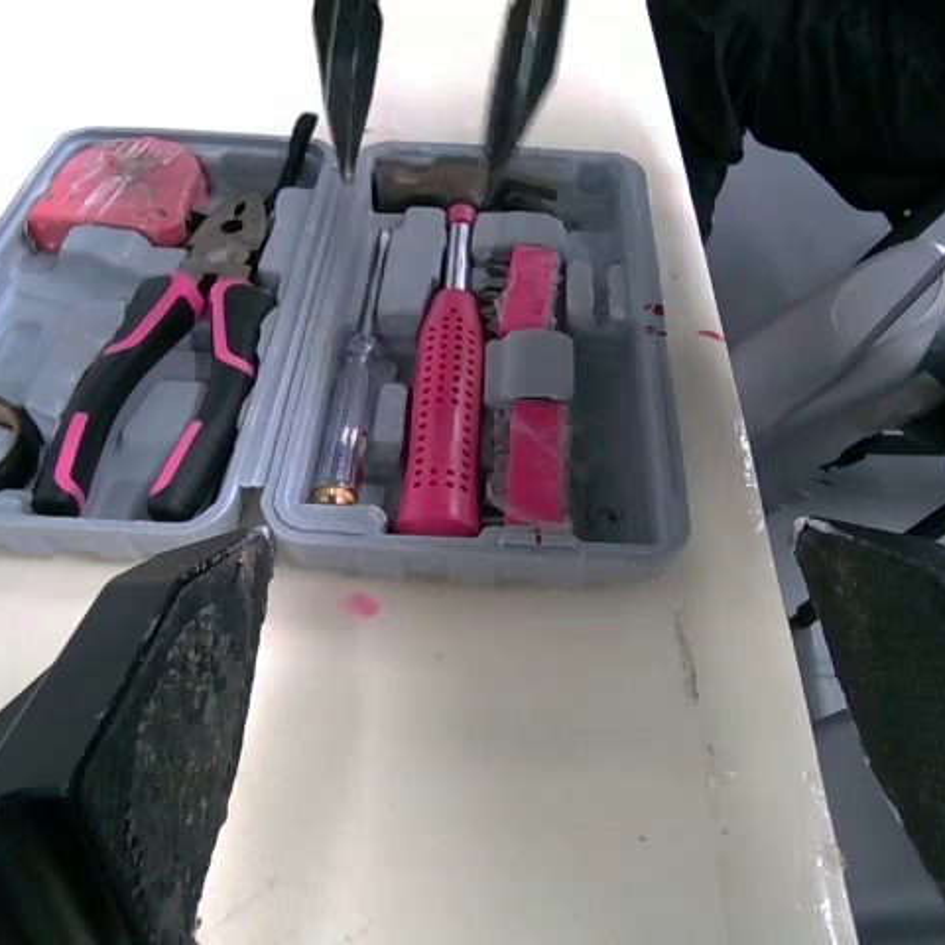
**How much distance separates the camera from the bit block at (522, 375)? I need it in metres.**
The camera is 0.245 m from the bit block at (522, 375).

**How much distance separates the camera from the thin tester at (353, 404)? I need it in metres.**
The camera is 0.240 m from the thin tester at (353, 404).

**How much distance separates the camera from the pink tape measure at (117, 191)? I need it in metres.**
The camera is 0.294 m from the pink tape measure at (117, 191).

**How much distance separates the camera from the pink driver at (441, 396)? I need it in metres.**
The camera is 0.236 m from the pink driver at (441, 396).

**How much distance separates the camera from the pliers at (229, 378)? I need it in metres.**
The camera is 0.238 m from the pliers at (229, 378).

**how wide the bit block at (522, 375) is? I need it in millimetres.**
Roughly 28 mm.

